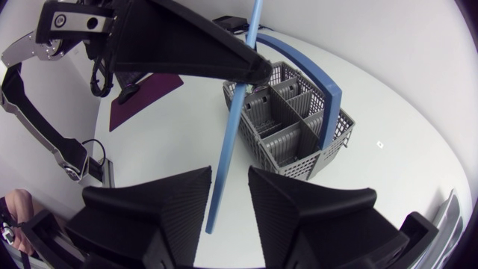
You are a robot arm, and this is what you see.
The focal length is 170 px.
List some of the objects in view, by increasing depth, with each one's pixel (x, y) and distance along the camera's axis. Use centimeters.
- gray plastic cutlery basket: [281, 122]; 32.7 cm
- black computer mouse: [128, 92]; 62.4 cm
- maroon mat: [155, 87]; 63.4 cm

